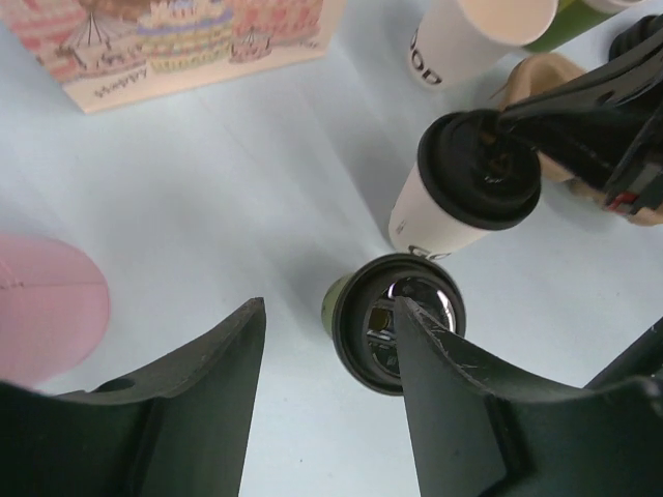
[request] need width of the lid near [478, 171]
(in cm) Round it. Don't use digits.
[reply] nine centimetres
